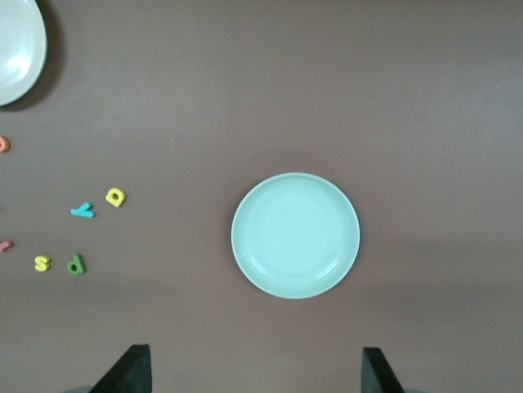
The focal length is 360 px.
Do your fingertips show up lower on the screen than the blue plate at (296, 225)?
Yes.
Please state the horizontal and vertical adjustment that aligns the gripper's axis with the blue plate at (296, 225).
Just 0.035 metres right and 0.011 metres up.
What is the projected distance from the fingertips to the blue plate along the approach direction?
Around 0.411 metres to go.
